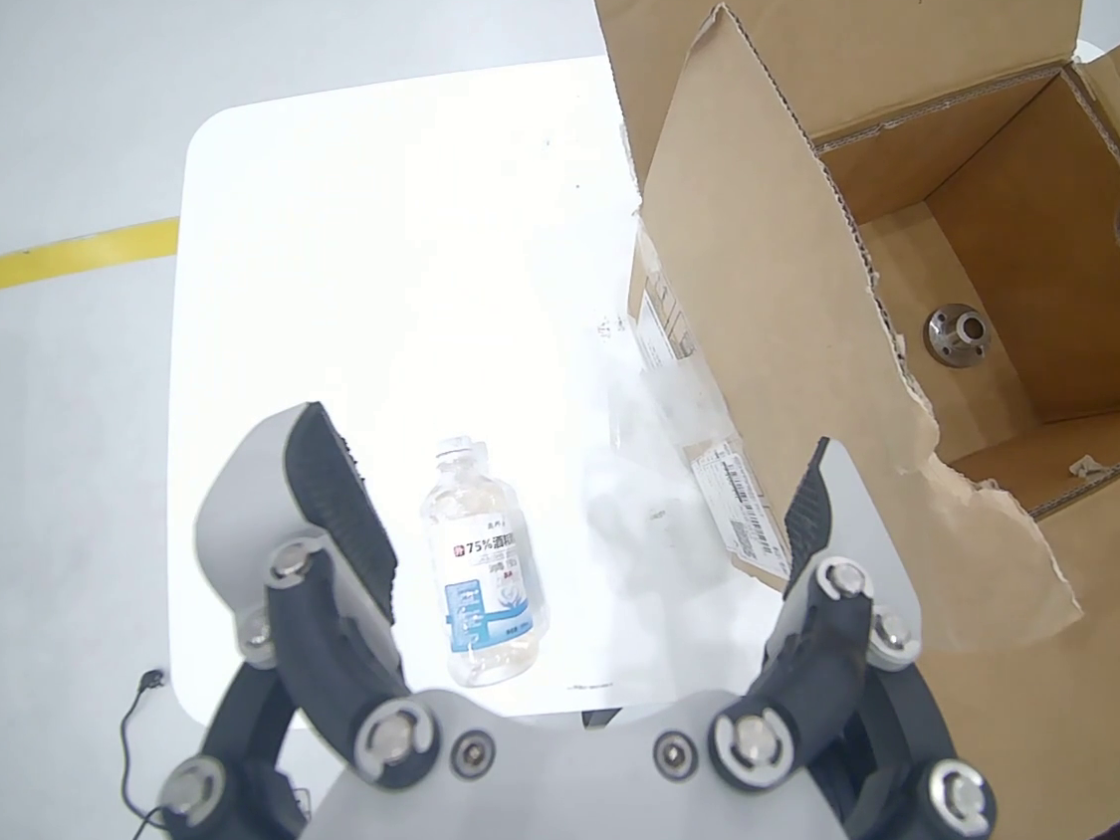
Question: Compared to 10 centimetres, is the small metal flange wider?
Answer: No.

Question: closer to camera: the table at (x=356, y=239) or the bottle?
Answer: Looks like the bottle.

